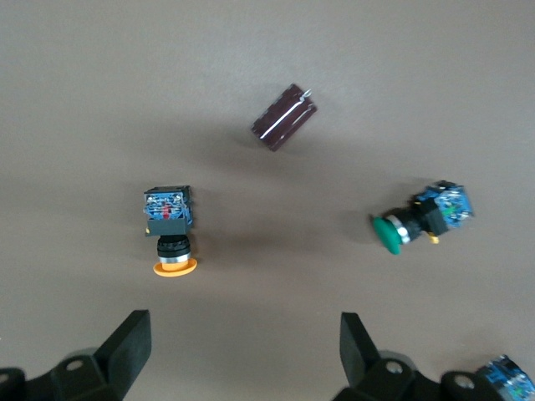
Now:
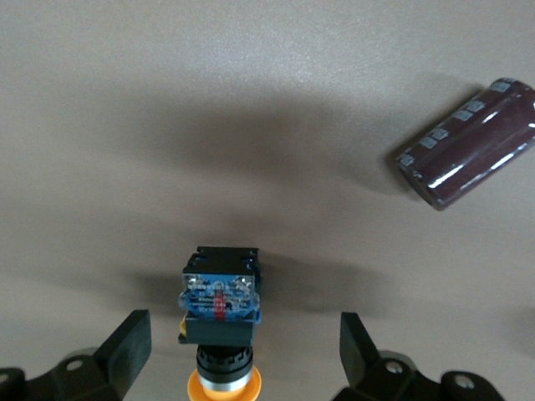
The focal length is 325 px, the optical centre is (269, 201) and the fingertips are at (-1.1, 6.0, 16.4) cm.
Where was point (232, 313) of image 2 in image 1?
[172, 214]
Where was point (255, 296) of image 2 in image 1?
[185, 206]
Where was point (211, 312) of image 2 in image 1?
[160, 215]
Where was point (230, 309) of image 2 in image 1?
[170, 212]
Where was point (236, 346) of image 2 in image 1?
[177, 234]
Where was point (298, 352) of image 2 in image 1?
[220, 250]
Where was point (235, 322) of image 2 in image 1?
[174, 220]
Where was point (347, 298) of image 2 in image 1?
[243, 211]
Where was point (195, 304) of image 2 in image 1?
[152, 211]
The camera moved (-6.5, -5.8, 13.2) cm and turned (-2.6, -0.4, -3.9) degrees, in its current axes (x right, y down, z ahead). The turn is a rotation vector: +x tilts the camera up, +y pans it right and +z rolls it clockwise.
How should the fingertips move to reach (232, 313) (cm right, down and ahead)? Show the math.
Match in image 1: (172, 214)
Lens distortion: small
Corrected for the turn = (172, 214) rotated by (2.6, 0.4, 3.9) degrees = (174, 193)
Shift in y = 193 - 313 = -120 px
Pixels from centre = 193 - 201 = -8 px
Depth = (focal length * move down - pixels from centre * move ahead) / shift = (325 * (-5.8) - (-8) * 13.2) / (-120) = (-1885 - (-105.6)) / (-120) = -1779.4 / (-120) = 14.8 cm
Right of the camera = (x - centre x) * depth / focal length = (232 - 269) * 14.8 / 325 = -1.7 cm
Down from the camera = (y - centre y) * depth / focal length = (313 - 201) * 14.8 / 325 = 5.1 cm
Offset = (right, down, depth) - fingertips = (-1.7, 5.1, 14.8) - (-1.1, 6.0, 16.4) = (-0.6, -0.9, -1.6) cm
Between the fingers? maybe
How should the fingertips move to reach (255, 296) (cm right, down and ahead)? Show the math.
Match in image 1: (185, 206)
Lens distortion: small
Corrected for the turn = (185, 206) rotated by (2.6, 0.4, 3.9) degrees = (188, 186)
Shift in y = 186 - 296 = -110 px
Pixels from centre = 186 - 201 = -15 px
Depth = (focal length * move down - pixels from centre * move ahead) / shift = (325 * (-5.8) - (-15) * 13.2) / (-110) = (-1885 - (-198)) / (-110) = -1687 / (-110) = 15.3 cm
Right of the camera = (x - centre x) * depth / focal length = (255 - 269) * 15.3 / 325 = -0.7 cm
Down from the camera = (y - centre y) * depth / focal length = (296 - 201) * 15.3 / 325 = 4.5 cm
Offset = (right, down, depth) - fingertips = (-0.7, 4.5, 15.3) - (-1.1, 6.0, 16.4) = (0.4, -1.5, -1.1) cm
Between the fingers? maybe
